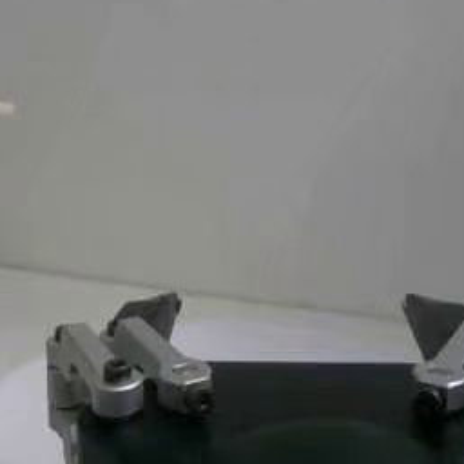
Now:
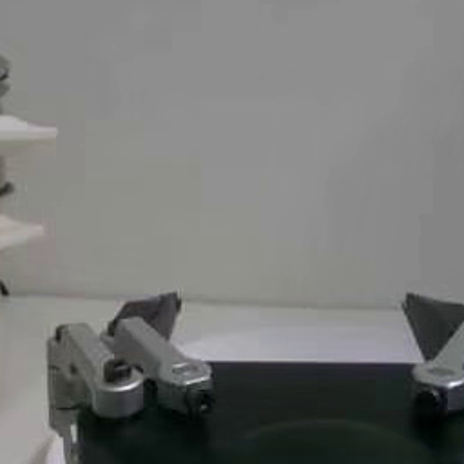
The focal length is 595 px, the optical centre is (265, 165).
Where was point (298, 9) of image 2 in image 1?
[284, 7]
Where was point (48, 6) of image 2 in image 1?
out of view
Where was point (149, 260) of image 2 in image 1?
[116, 242]
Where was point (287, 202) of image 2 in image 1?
[256, 197]
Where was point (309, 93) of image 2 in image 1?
[287, 91]
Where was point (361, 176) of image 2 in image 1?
[332, 179]
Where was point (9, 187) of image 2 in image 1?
out of view
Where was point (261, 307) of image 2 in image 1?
[222, 299]
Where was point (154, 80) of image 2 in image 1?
[136, 65]
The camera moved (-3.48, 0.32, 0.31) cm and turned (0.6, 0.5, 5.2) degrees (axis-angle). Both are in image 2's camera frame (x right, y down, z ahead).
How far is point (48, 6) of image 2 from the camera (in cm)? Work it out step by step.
Match in image 1: out of view, so can't triangulate
Depth ≈ 63.7 cm
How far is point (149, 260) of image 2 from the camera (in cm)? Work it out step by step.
Match in image 1: (116, 242)
Lens distortion: small
Without the rotation = (116, 242) rotated by (-0.6, -0.5, -5.2) degrees = (118, 262)
Disparity in x = 118 - 149 = -31 px
Pixels from centre = 118 - 265 = -147 px
Depth = (focal length × move right - pixels from centre × move ahead) / disparity = (595 × (-3.48) - (-147) × 0.31) / (-31) = (-2070.6 - (-45.57)) / (-31) = -2025.03 / (-31) = 65.3 cm
